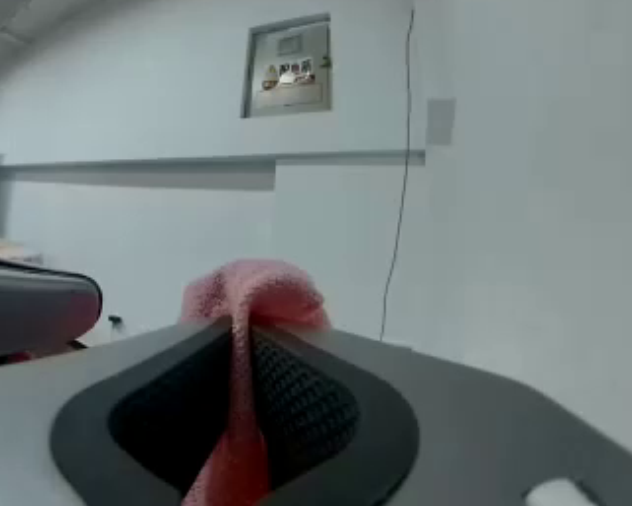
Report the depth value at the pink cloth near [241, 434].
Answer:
About 4.6 in.
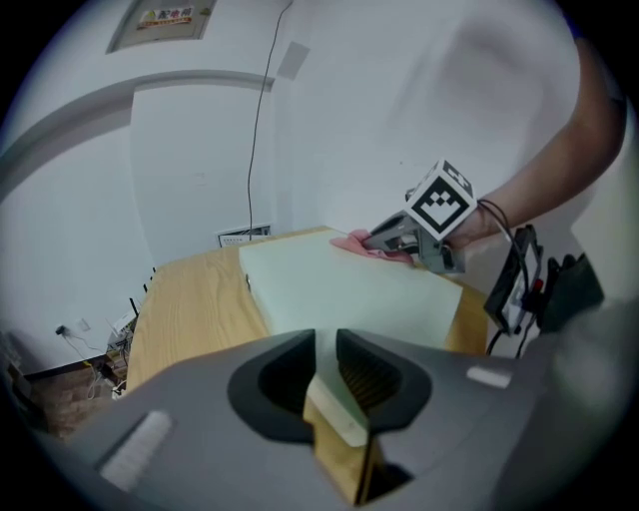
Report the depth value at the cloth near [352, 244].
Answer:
About 11.0 in.
